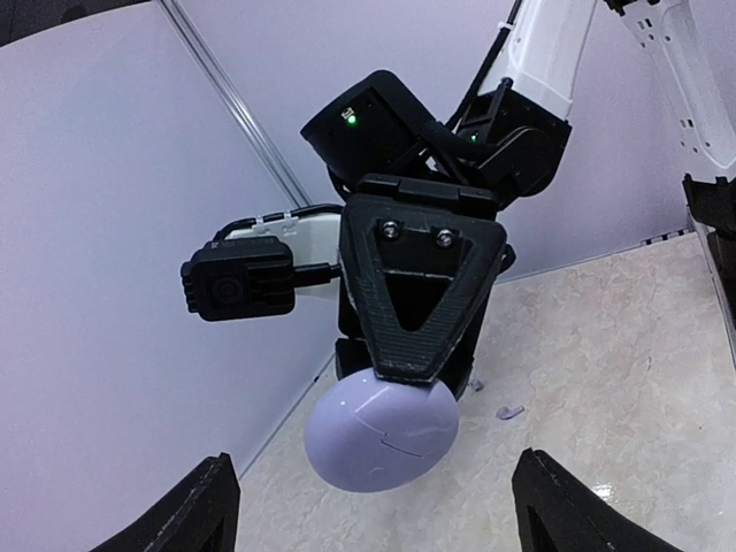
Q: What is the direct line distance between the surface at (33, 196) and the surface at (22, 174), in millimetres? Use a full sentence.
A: The actual distance between the surface at (33, 196) and the surface at (22, 174) is close to 47 mm.
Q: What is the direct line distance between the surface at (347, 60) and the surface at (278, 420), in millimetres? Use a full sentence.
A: The actual distance between the surface at (347, 60) and the surface at (278, 420) is close to 700 mm.
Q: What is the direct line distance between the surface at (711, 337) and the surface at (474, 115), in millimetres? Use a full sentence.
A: The actual distance between the surface at (711, 337) and the surface at (474, 115) is close to 352 mm.
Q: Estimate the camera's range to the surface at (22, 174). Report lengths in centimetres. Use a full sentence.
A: The surface at (22, 174) appears at a camera distance of 48.8 cm.
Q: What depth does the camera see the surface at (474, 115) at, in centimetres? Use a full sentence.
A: In camera coordinates, the surface at (474, 115) has a depth of 25.8 cm.
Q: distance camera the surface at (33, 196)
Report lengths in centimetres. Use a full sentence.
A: Looking through the camera, the surface at (33, 196) is about 50.2 cm away.
